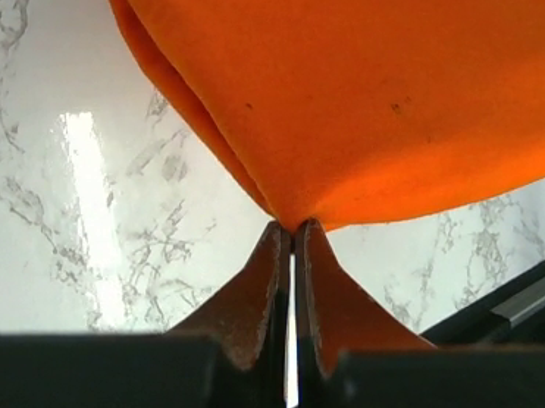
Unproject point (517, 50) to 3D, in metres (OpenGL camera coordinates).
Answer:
(0.107, 0.067, -0.241)

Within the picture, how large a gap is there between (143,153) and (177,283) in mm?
69

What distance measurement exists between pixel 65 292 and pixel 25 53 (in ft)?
0.337

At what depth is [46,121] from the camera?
0.763ft

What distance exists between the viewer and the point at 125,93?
248mm

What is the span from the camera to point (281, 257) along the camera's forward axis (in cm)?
11.5

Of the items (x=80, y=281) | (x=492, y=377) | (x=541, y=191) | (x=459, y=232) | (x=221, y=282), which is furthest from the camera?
(x=541, y=191)

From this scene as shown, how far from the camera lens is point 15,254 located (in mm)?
241

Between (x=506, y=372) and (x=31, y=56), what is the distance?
228mm

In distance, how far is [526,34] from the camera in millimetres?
250

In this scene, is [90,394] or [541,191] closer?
[90,394]

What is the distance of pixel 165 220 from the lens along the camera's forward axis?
0.905 ft

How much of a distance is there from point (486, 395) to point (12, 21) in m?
0.228

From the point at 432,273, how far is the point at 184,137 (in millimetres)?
225

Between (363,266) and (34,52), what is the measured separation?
0.229 metres

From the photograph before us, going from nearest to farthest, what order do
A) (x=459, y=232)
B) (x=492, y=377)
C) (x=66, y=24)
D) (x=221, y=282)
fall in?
(x=492, y=377) < (x=66, y=24) < (x=221, y=282) < (x=459, y=232)

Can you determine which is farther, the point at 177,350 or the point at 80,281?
the point at 80,281

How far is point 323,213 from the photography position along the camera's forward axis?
0.149m

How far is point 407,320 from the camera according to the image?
40.7 cm

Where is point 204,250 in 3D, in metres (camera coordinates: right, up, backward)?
(-0.034, -0.023, -0.293)

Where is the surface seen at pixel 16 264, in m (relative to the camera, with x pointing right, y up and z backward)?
(-0.104, -0.024, -0.242)

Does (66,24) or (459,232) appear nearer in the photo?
(66,24)

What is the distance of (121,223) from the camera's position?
10.37 inches
